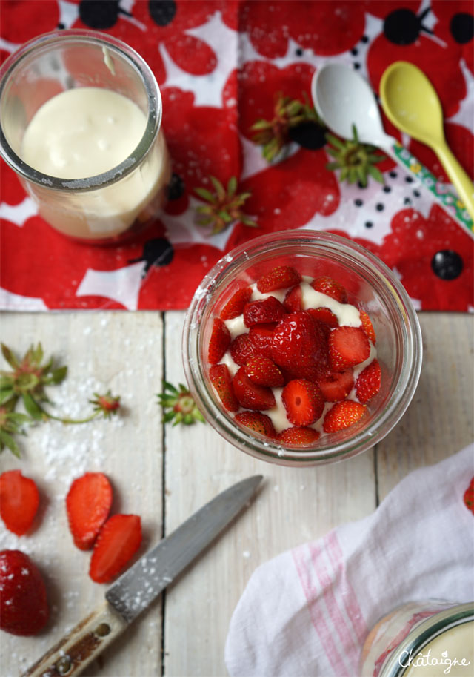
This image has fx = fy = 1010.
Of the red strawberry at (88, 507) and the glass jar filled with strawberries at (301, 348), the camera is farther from the red strawberry.
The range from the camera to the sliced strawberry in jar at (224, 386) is 37 cm.
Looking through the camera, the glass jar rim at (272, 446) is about 36 cm away.
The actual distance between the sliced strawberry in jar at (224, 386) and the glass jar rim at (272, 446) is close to 3 cm.
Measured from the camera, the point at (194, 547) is 42 cm away.
